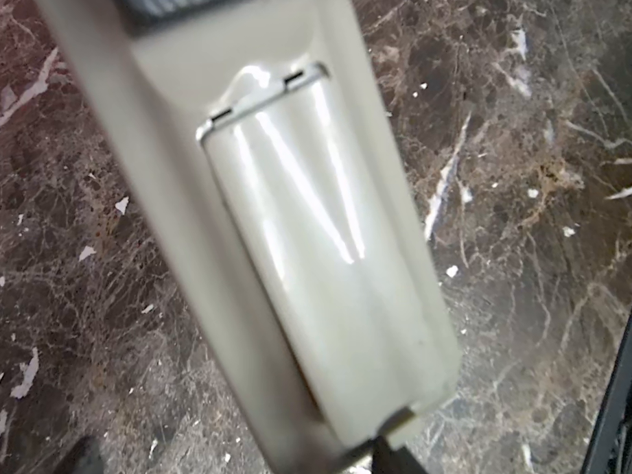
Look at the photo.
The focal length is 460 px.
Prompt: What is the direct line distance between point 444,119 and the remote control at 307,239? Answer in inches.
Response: 9

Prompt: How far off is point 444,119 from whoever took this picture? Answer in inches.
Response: 11

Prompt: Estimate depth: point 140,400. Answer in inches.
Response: 8

